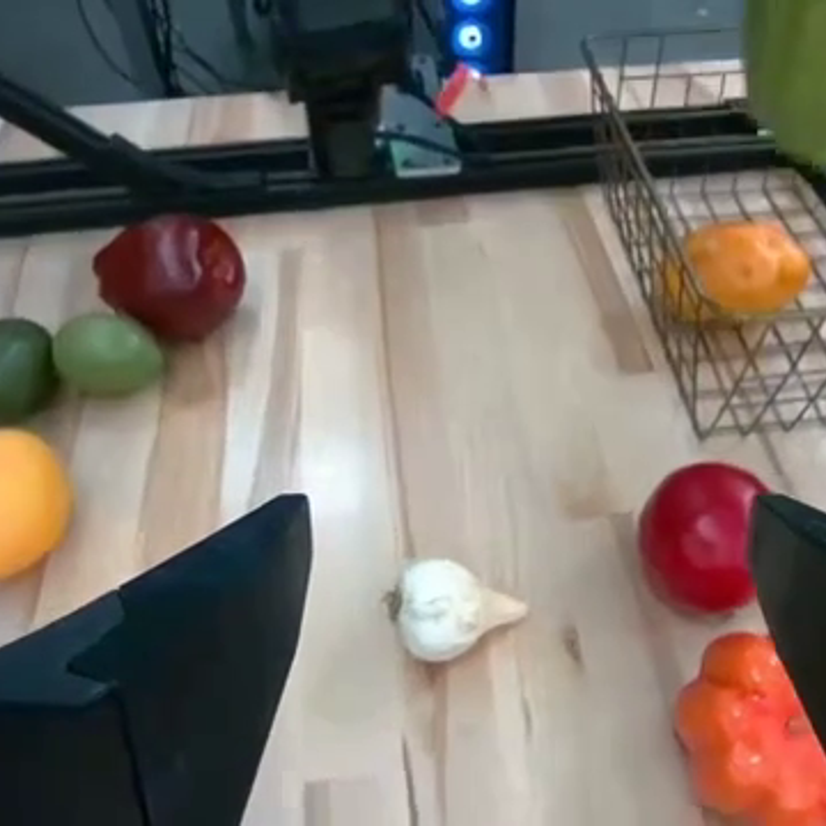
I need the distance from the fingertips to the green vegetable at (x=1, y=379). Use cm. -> about 40.6 cm
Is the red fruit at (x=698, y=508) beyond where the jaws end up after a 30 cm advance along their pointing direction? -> no
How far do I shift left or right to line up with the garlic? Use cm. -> left by 2.1 cm
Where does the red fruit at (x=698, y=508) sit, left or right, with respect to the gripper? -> right
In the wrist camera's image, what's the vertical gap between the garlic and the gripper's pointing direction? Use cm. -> down by 14.3 cm
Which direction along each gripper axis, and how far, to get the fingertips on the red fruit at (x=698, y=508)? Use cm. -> right by 9.0 cm, down by 10.7 cm and forward by 20.5 cm
